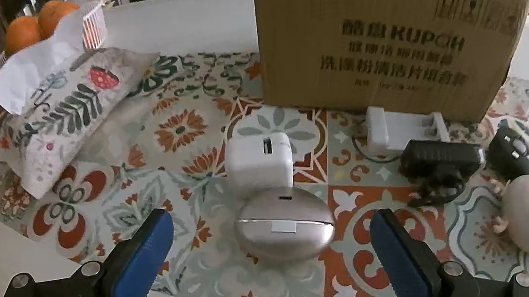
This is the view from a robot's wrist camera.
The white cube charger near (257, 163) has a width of 0.043 m.
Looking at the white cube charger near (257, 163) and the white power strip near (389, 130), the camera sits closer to the white cube charger.
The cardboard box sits 0.185 m from the camera.
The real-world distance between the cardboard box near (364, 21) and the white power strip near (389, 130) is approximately 0.098 m.
